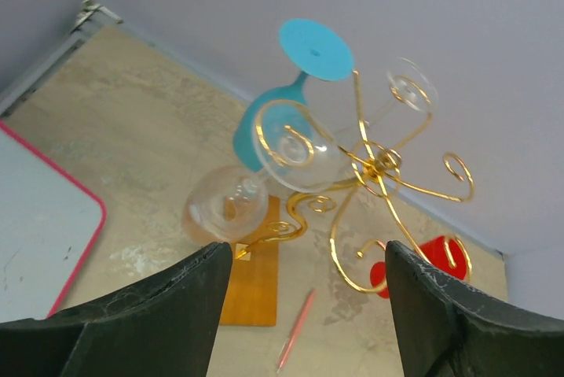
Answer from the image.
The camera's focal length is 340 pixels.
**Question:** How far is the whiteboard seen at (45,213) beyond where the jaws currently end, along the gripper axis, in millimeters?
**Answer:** about 136 millimeters

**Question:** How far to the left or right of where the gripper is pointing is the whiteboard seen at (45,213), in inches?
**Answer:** left 11.1 inches

